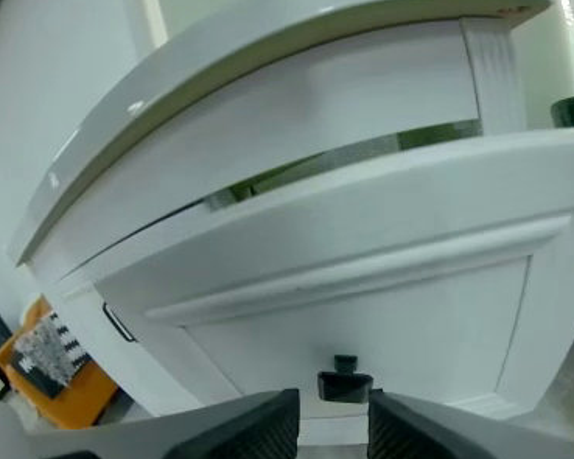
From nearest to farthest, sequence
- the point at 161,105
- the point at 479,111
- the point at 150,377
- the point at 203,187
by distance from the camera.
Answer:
the point at 479,111 < the point at 161,105 < the point at 203,187 < the point at 150,377

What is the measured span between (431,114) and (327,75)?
95 mm

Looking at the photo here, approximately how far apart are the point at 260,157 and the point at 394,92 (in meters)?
0.134

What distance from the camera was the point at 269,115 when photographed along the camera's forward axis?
21.5 centimetres

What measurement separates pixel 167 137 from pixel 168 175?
0.134 feet

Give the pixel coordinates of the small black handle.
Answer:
[343, 383]

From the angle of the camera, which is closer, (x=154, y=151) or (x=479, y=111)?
(x=479, y=111)

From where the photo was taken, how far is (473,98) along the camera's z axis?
15.5 centimetres

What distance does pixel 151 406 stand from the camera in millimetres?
571

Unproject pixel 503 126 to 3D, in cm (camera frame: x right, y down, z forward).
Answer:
(17.8, -10.0, 14.6)

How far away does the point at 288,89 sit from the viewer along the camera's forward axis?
20.3 centimetres

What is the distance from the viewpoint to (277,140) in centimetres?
22.2

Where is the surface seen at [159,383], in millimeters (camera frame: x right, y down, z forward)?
(-334, 358, 478)

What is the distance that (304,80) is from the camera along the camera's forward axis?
19.7 cm

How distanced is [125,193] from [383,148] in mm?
313

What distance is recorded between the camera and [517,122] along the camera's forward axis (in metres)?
0.139

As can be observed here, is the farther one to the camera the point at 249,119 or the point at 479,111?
the point at 249,119

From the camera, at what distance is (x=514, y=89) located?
0.429ft
